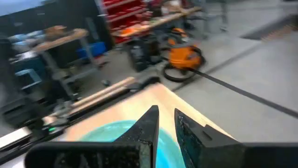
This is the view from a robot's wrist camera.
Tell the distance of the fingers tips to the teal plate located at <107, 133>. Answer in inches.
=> Straight-line range from the fingertips to the teal plate located at <107, 133>: 5.2 in.
